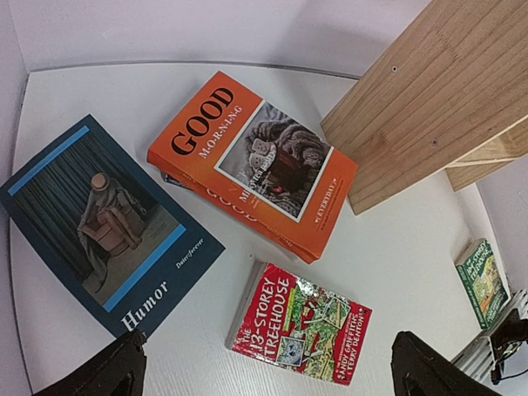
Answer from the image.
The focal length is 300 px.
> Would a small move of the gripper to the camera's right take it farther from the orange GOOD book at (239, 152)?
Yes.
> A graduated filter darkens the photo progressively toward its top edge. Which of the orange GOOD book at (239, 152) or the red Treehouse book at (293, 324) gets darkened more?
The orange GOOD book.
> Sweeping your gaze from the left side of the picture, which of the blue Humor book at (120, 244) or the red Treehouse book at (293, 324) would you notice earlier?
The blue Humor book.
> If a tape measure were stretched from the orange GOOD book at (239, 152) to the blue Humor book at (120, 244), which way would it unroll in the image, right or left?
Left.
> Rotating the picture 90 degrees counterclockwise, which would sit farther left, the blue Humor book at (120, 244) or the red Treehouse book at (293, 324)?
The blue Humor book.
